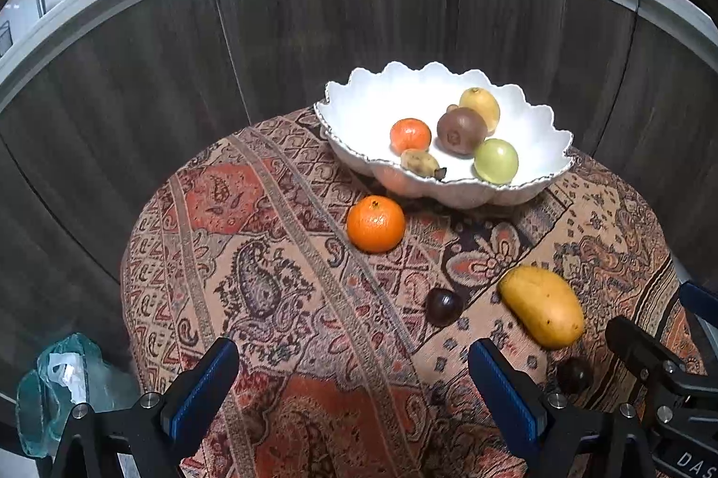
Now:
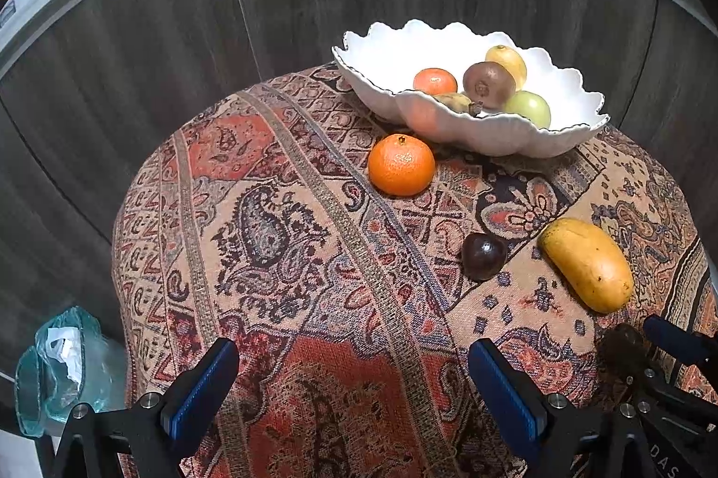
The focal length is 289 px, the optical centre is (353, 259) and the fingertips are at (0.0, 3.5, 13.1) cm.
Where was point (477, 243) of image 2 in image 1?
[438, 297]
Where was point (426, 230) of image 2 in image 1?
[397, 282]
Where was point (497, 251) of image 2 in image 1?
[455, 303]
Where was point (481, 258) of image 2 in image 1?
[441, 309]
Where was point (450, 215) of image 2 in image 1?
[418, 268]
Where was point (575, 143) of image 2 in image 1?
[540, 190]
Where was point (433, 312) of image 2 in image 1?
[401, 354]
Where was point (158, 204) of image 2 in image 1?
[161, 253]
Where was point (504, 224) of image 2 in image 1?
[467, 273]
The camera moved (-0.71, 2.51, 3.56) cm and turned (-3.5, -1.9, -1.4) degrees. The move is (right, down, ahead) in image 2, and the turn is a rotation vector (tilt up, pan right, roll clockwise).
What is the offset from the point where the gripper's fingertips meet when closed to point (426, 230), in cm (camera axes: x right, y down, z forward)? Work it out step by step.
In image 1: (397, 282)
Lens distortion: small
Corrected for the turn = (397, 282) rotated by (3.5, 1.9, 1.4) degrees = (406, 266)
Shift in y = 266 − 230 = 36 px
Pixels from centre = 266 − 259 = 7 px
Depth = (focal length × move down − pixels from centre × move ahead) / shift = (289 × 2.51 − 7 × 3.56) / 36 = (725.39 − 24.92) / 36 = 700.47 / 36 = 19.5 cm
Right of the camera ≈ 5.1 cm
Down from the camera ≈ -2.0 cm
Offset = (right, down, depth) − fingertips = (5.1, -2.0, 19.5) − (0.0, 3.5, 13.1) = (5.1, -5.5, 6.4) cm
Between the fingers? no
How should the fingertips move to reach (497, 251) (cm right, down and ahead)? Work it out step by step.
In image 1: (455, 303)
Lens distortion: too large to triangulate
Estimated depth ≈ 15.0 cm
Right of the camera ≈ 8.2 cm
Down from the camera ≈ -0.4 cm
Offset = (right, down, depth) − fingertips = (8.2, -0.4, 15.0) − (0.0, 3.5, 13.1) = (8.2, -3.9, 1.9) cm
Between the fingers? no
